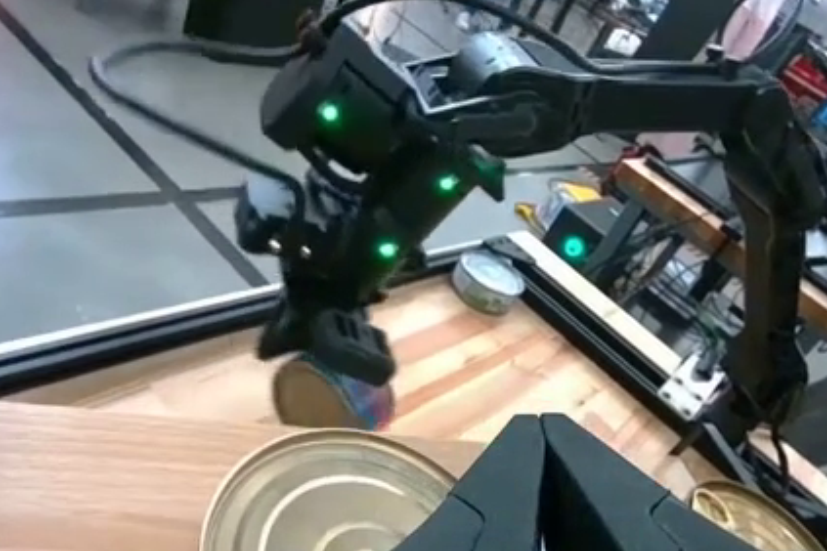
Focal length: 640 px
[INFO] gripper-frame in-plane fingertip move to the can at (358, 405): left by 9 centimeters; down by 13 centimeters
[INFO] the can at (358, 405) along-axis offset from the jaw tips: 27 centimeters
